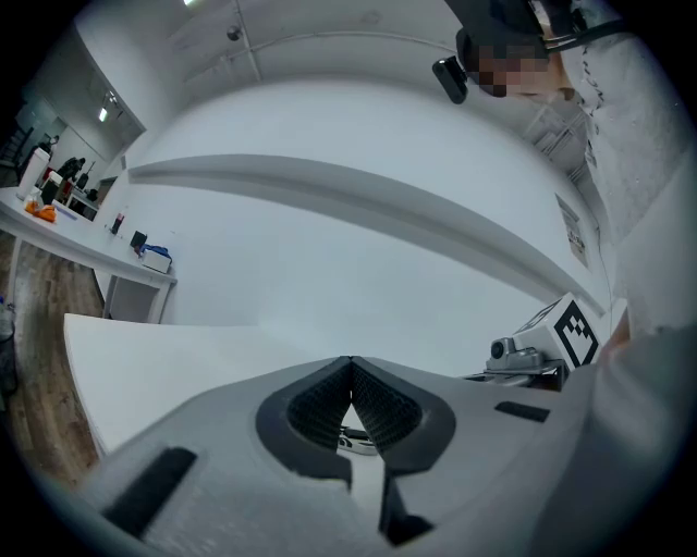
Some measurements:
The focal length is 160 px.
The camera is separated from point (373, 295) by 66.5 centimetres.
Measured from the camera, point (359, 305) is 65.2 centimetres away.
From where the picture was taken, point (308, 314) is about 62.6 centimetres away.
The distance of point (231, 243) from point (373, 295) is about 71.8 centimetres.
Measured from the camera, point (374, 261) is 69.7 centimetres away.
In camera coordinates, point (279, 158) has a depth of 64.6 centimetres.
